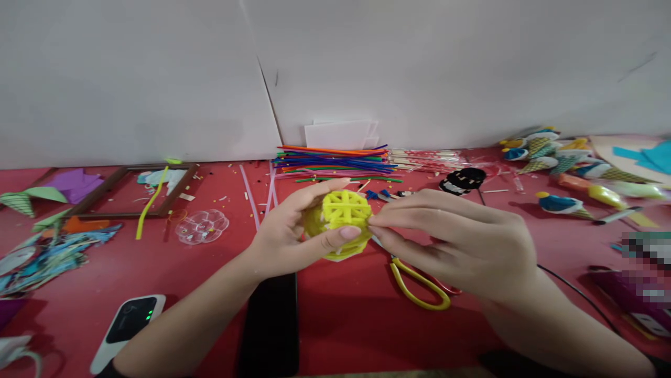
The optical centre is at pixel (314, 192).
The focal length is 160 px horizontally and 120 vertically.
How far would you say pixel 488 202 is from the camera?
409mm

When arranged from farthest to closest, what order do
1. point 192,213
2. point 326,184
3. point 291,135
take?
1. point 291,135
2. point 192,213
3. point 326,184

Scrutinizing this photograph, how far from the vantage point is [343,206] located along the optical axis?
0.145 m

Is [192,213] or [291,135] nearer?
[192,213]

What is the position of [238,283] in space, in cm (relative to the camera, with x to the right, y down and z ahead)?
(-7.2, 11.4, 15.5)

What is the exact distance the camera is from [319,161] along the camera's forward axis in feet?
1.537

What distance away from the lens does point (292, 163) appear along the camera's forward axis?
1.550 ft

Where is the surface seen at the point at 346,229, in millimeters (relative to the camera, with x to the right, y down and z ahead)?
(24, 39, 129)

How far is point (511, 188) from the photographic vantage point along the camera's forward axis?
43.1 centimetres

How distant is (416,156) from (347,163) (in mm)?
227

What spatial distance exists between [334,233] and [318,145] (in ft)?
1.307

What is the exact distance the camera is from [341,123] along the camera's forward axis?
41.5 cm

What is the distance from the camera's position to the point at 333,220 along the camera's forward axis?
5.30 inches

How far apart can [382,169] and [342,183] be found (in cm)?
36.4

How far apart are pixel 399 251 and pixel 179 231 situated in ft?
1.379

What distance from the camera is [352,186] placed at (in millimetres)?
439

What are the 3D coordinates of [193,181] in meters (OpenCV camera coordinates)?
(-0.350, -0.039, 0.472)

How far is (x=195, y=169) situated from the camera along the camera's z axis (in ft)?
1.625

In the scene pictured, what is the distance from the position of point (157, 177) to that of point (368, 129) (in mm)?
620

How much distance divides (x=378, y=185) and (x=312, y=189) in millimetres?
338

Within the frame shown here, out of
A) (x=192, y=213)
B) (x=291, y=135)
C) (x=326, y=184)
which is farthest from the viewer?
(x=291, y=135)
